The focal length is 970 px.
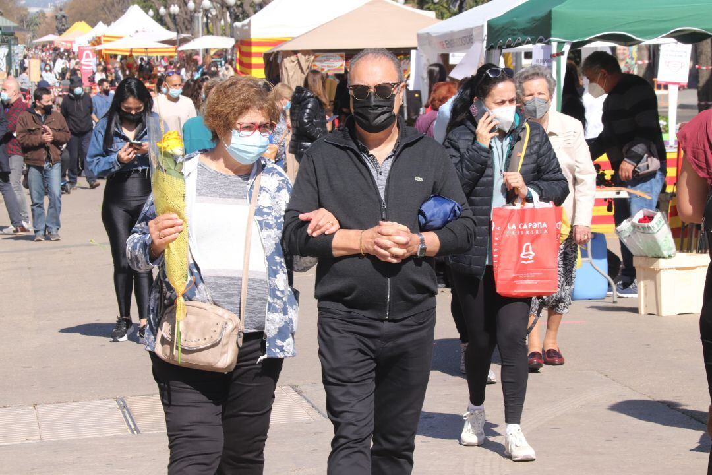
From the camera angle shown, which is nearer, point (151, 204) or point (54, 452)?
point (151, 204)

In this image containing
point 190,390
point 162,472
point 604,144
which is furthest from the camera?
point 604,144

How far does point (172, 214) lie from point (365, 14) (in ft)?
42.8

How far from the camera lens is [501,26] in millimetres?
9961

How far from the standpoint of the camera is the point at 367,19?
15.9 meters

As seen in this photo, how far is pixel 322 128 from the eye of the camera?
1182 cm

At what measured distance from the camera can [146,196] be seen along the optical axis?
23.9 feet

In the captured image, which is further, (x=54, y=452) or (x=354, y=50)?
(x=354, y=50)

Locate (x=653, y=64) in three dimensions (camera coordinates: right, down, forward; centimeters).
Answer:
(757, -438, 2470)

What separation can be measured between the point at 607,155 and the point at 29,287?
5.95 metres

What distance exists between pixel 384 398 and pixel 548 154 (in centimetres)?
194

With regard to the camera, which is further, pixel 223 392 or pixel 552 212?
pixel 552 212

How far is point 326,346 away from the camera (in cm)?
359

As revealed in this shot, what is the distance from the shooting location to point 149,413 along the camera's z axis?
5.78m

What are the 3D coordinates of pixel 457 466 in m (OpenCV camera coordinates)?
(0.49, 1.12, 4.75)

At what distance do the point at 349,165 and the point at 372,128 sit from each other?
162 mm

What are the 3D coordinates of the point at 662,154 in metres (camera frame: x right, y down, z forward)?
(2.82, -0.76, 8.92)

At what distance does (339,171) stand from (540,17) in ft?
19.4

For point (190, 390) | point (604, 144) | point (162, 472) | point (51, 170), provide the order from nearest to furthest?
point (190, 390) → point (162, 472) → point (604, 144) → point (51, 170)

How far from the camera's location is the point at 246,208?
11.6ft

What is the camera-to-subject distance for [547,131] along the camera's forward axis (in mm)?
6188

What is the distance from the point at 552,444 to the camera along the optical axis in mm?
5051

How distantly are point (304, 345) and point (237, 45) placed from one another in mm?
14458
